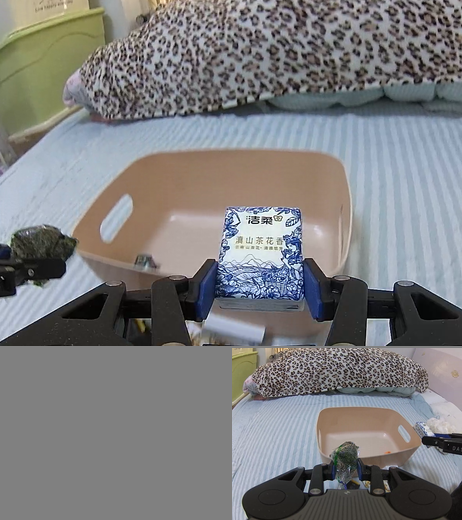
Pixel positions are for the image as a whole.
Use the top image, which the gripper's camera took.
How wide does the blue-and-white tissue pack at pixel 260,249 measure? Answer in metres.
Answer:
0.040 m
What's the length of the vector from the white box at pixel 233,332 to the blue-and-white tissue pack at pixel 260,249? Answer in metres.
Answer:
0.157 m
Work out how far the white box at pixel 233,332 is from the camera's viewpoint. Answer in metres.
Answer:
0.254 m
